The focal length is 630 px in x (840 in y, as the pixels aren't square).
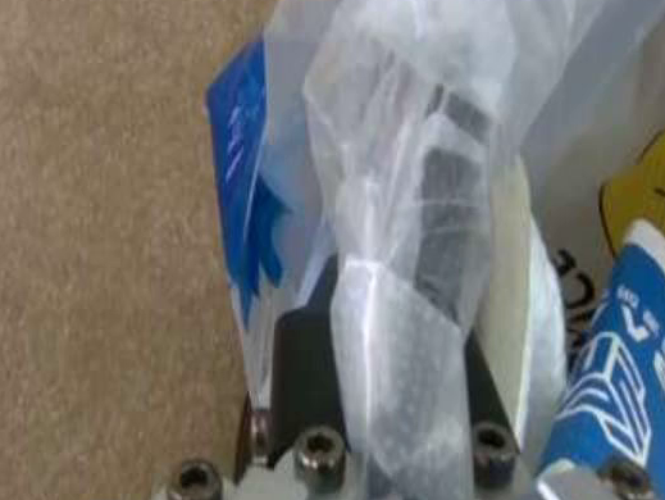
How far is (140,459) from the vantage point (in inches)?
13.89

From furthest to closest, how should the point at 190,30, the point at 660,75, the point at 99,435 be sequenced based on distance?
the point at 190,30 > the point at 99,435 > the point at 660,75

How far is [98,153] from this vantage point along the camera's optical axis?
1.344 feet

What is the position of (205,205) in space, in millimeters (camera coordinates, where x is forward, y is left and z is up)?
(413, 84, 22)

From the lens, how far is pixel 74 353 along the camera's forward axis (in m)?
0.36

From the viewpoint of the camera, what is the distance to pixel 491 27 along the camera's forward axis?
0.12m

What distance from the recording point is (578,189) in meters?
0.22

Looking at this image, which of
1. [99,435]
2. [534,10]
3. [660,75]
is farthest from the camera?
[99,435]

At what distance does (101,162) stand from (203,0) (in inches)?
4.90

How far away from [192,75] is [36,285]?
0.502 feet

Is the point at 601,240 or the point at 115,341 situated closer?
the point at 601,240

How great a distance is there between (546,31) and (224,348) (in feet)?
0.97

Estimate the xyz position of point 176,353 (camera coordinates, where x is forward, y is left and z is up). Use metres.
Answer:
(0.377, 0.096, -0.048)

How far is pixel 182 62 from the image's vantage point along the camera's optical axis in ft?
1.46

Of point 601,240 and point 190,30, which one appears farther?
point 190,30

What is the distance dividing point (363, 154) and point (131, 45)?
37.1 centimetres

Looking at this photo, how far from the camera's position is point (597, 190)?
8.71 inches

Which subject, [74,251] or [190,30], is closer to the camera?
[74,251]

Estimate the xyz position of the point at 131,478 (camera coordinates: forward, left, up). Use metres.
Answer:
(0.348, 0.116, -0.099)

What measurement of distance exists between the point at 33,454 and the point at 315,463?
305 millimetres

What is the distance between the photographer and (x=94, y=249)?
1.273 ft

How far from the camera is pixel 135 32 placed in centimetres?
44.6

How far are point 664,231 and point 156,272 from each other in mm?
283
